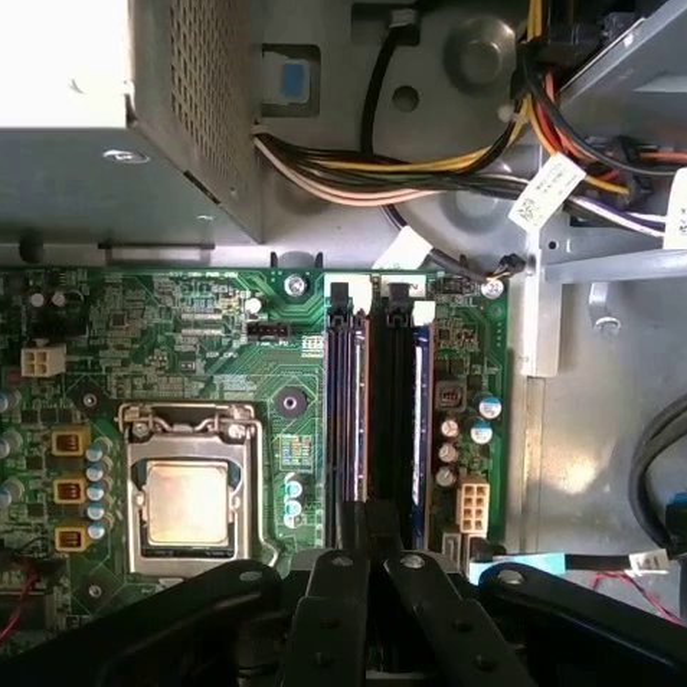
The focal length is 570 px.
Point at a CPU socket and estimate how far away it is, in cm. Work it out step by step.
Pixel: (193, 452)
Endpoints: (127, 491), (259, 491)
Size in pixels = 259 - 127 = 132 px
Real size: about 4.9 cm
Depth = focal length * real size / size in pixels = 570 * 4.9 / 132 = 21.2 cm
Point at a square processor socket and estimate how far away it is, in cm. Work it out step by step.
Pixel: (186, 493)
Endpoints: (185, 461), (185, 546)
Size in pixels = 546 - 461 = 85 px
Real size: about 3.2 cm
Depth = focal length * real size / size in pixels = 570 * 3.2 / 85 = 21.5 cm
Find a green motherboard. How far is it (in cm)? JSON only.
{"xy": [52, 369], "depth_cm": 20.4}
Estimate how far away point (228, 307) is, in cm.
21.0
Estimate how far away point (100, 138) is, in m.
0.07
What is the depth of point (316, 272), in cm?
20.9
